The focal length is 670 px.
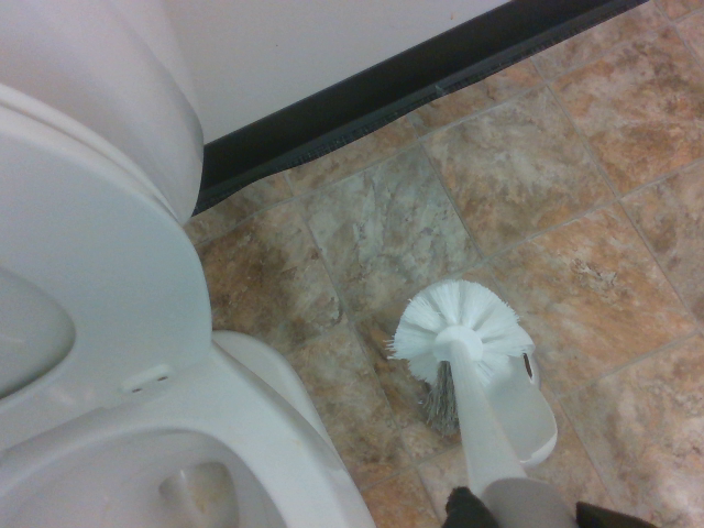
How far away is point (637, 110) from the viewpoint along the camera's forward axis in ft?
3.042

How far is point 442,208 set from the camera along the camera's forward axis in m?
0.919

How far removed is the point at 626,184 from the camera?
0.900m

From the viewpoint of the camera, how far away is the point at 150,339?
16.42 inches

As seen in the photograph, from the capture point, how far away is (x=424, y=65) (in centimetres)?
91.3

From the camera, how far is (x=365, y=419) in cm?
85.0

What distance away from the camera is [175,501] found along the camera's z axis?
2.380 ft

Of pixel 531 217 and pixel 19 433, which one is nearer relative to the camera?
pixel 19 433

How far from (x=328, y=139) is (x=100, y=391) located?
58.5cm

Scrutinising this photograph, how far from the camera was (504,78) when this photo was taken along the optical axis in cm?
95.9

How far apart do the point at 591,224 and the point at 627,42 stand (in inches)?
11.03

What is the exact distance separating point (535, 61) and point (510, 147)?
13.8cm

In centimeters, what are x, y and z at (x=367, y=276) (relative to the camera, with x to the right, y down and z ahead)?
(2.0, 2.7, 90.5)

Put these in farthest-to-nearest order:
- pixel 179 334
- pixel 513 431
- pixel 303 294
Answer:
pixel 303 294 > pixel 513 431 > pixel 179 334

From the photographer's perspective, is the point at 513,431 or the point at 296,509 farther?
the point at 513,431

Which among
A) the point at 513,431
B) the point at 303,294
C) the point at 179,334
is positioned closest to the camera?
the point at 179,334

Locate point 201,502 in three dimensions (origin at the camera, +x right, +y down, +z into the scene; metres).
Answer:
(-0.166, 0.270, 0.742)

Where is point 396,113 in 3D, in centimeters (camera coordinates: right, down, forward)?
(6.2, -20.5, 95.5)

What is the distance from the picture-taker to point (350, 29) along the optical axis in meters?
0.787

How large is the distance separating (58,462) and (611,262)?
2.226 feet

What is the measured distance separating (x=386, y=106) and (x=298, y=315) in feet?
1.052

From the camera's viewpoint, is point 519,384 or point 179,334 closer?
point 179,334

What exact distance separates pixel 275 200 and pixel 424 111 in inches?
9.76
